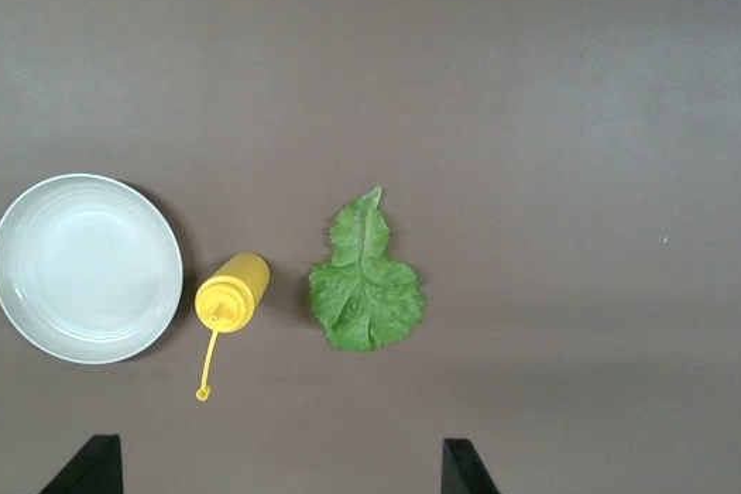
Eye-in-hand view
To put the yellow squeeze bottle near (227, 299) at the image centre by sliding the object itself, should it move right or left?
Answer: right
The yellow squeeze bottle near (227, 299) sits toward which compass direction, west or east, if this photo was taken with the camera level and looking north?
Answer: west
